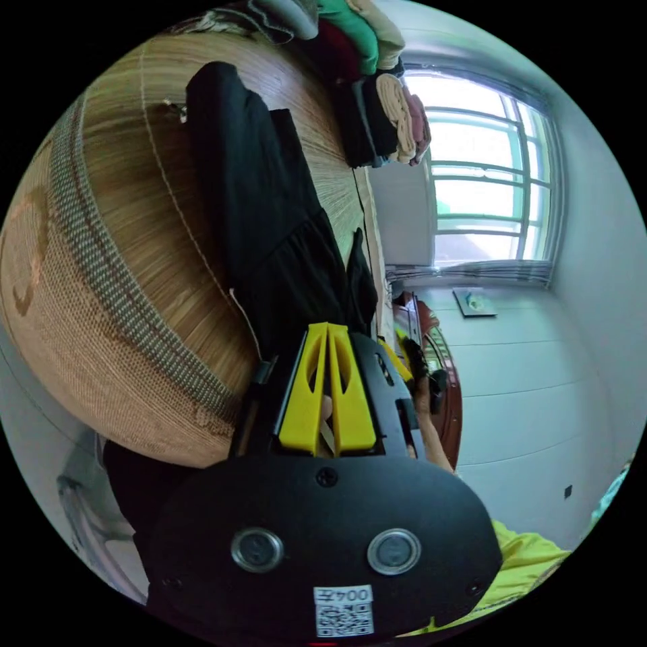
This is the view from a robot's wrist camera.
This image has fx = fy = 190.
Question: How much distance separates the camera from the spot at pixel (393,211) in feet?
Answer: ~6.5 ft

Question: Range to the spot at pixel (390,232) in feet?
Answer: ~7.3 ft

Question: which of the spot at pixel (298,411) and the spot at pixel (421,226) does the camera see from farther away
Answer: the spot at pixel (421,226)

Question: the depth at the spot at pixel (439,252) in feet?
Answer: ~7.7 ft

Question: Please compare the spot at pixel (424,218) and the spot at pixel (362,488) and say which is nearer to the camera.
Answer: the spot at pixel (362,488)

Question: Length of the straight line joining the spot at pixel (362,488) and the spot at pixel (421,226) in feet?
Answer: ~9.0 ft

